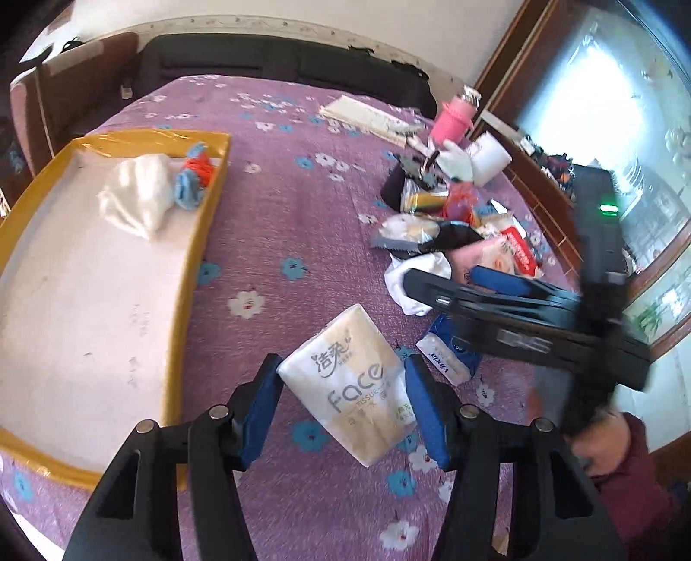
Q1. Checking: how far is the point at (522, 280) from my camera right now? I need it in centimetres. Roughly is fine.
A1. About 18 centimetres

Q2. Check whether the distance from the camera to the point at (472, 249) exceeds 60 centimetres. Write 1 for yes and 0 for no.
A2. 0

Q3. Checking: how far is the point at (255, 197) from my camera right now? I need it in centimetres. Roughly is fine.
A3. About 25 centimetres

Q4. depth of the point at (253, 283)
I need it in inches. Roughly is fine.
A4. About 8 inches

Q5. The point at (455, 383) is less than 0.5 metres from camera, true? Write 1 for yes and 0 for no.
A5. 1

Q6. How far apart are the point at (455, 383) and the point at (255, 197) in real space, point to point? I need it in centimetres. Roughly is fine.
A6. About 25 centimetres

